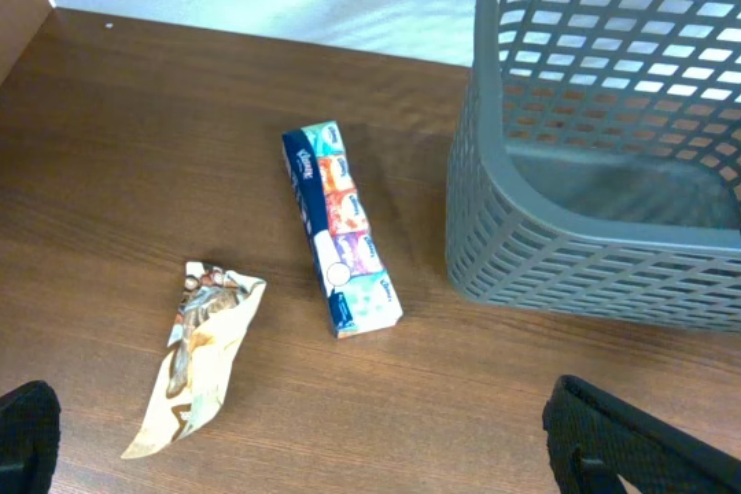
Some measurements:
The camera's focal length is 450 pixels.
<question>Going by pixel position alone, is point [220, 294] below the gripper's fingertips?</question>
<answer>No.</answer>
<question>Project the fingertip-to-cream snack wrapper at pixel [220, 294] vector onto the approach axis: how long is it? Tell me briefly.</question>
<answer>About 336 mm along the axis.</answer>
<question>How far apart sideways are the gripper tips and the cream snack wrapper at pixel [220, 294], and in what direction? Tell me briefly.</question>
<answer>Maybe 111 mm left.</answer>
